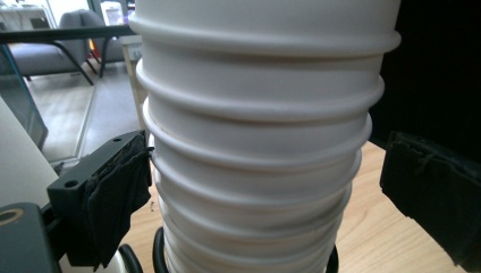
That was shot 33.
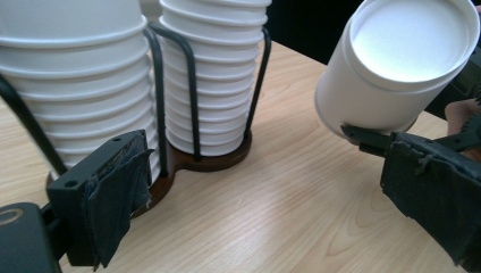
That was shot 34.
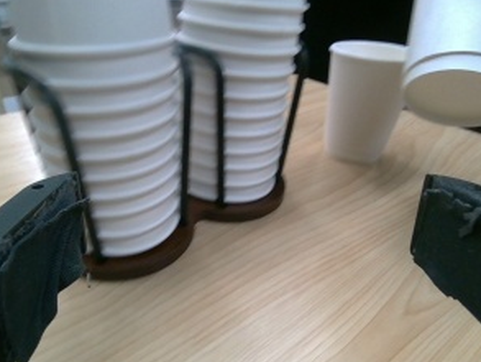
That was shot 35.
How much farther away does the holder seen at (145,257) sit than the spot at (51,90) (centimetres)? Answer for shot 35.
Close to 7.1 centimetres.

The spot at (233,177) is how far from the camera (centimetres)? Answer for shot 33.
I'd estimate 6.1 centimetres.

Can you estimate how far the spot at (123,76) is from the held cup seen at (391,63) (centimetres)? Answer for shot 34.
I get 16.3 centimetres.

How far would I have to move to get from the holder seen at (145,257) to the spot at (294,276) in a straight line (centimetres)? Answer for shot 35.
9.9 centimetres or so.

